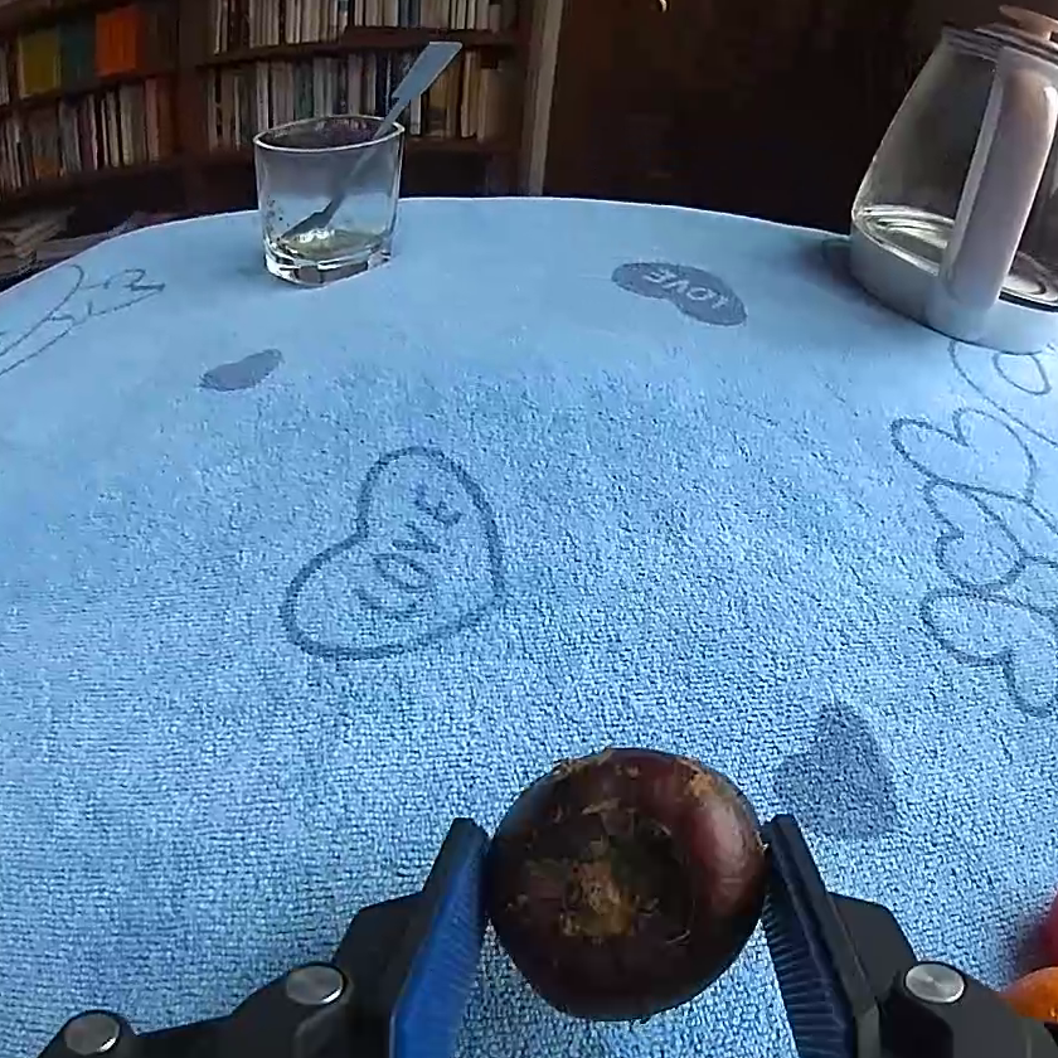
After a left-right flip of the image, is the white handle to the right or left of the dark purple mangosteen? left
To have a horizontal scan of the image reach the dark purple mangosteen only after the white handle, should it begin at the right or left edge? right
